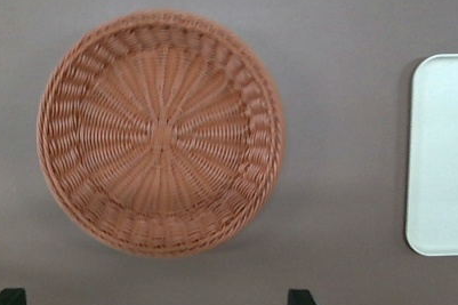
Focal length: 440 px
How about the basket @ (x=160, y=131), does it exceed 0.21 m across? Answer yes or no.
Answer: Yes
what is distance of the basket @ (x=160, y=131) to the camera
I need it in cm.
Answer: The basket @ (x=160, y=131) sits about 56.4 cm away.
